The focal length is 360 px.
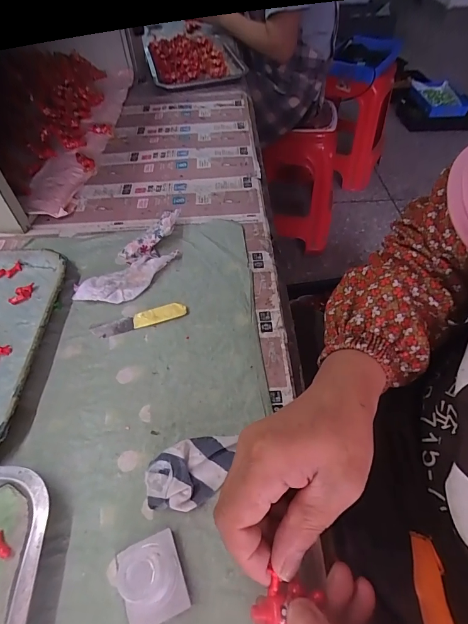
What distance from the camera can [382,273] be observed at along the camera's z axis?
29.6 cm

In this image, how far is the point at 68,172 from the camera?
56.9 cm

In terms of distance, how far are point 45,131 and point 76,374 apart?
481 millimetres

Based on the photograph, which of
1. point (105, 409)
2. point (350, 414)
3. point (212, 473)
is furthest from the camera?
point (105, 409)

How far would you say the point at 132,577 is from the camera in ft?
0.727

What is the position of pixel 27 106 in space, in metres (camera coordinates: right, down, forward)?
(-0.397, -0.396, 0.685)

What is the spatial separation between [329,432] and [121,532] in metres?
0.185

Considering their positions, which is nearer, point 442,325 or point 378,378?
point 378,378

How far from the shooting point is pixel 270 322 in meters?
0.393

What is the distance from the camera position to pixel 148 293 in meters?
0.421

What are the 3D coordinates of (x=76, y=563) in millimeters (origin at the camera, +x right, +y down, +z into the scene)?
(-116, 186, 262)

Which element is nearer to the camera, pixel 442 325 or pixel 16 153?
pixel 442 325

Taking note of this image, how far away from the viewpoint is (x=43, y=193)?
0.522 meters

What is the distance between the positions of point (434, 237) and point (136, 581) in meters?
0.347

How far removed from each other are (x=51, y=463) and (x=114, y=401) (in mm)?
72

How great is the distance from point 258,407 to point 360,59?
4.365 feet

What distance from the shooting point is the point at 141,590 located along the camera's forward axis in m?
0.219

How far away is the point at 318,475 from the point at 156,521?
0.481 feet

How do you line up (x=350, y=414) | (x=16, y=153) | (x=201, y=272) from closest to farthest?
1. (x=350, y=414)
2. (x=201, y=272)
3. (x=16, y=153)

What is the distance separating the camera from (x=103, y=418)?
0.331 meters

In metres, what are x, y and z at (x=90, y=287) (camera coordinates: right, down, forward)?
(-0.167, -0.029, 0.415)

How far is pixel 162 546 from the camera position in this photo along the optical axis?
0.258 meters

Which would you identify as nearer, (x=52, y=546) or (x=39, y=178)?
(x=52, y=546)
